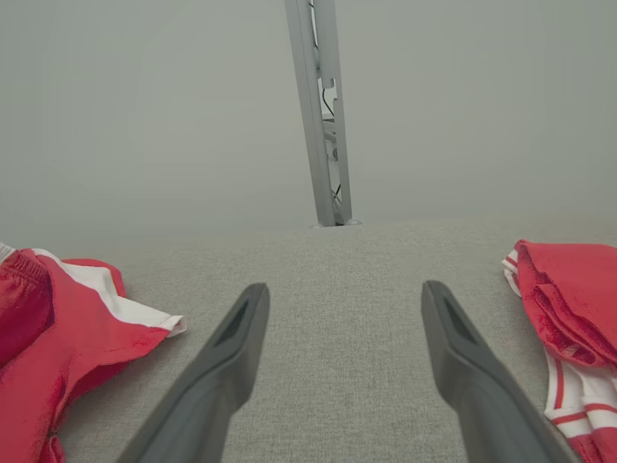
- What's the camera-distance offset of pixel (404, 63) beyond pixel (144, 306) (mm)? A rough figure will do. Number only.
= 327
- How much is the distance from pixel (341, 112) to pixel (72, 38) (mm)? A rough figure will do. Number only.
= 449
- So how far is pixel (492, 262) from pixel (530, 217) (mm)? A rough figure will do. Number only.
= 136
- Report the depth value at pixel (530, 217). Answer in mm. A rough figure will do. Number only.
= 419
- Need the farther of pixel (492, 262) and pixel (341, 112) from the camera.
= pixel (341, 112)
